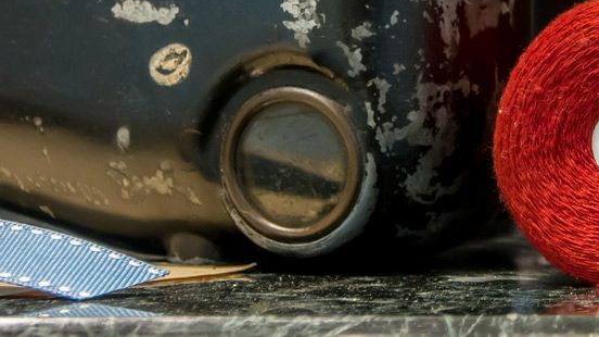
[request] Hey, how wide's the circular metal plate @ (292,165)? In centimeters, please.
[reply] About 3.5 centimeters, judging by the image.
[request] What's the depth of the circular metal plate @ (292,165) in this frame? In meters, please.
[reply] It's 0.472 meters away.
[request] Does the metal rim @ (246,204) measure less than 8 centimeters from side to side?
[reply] yep
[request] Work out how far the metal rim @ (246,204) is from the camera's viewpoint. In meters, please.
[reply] Close to 0.475 meters.
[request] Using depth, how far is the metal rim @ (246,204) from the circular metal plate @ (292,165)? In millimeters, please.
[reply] Close to 14 millimeters.
